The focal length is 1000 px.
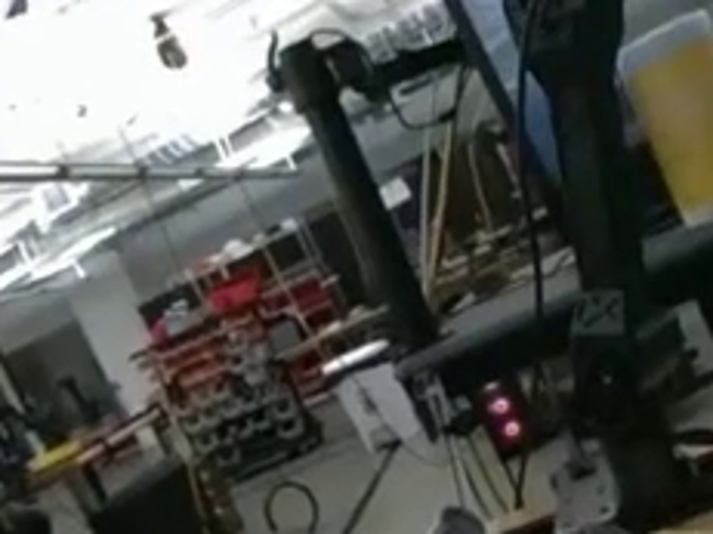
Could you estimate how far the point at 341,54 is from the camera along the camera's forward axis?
115.7cm

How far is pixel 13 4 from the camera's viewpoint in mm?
4376

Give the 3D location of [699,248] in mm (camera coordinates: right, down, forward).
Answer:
(363, -18, 1065)

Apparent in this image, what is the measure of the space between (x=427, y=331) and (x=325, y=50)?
338 mm

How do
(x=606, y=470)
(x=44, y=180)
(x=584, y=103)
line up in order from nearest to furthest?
(x=584, y=103), (x=606, y=470), (x=44, y=180)

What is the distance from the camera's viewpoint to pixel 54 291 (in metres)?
5.112

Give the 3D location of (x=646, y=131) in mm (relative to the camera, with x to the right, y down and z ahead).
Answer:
(319, -146, 1119)

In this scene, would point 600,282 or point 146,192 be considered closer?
point 600,282

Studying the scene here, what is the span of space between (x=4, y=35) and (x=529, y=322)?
159.88 inches

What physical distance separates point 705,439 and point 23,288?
15.550ft

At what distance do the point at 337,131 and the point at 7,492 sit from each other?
12.429 ft

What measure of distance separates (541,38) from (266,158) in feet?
15.251

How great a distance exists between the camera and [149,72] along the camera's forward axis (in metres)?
5.020

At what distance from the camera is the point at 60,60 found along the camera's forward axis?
4.866 metres

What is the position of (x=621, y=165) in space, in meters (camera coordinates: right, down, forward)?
(0.186, -0.070, 0.713)

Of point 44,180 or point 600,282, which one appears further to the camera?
point 44,180

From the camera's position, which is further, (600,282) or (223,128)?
(223,128)

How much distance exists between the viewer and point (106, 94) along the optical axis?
5.021 meters

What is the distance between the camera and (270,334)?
16.766 feet

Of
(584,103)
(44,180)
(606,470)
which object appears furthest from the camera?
(44,180)

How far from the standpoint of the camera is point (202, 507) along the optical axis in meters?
4.650

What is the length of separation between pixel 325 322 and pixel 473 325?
3.982 meters

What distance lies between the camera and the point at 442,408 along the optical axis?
1.176 metres
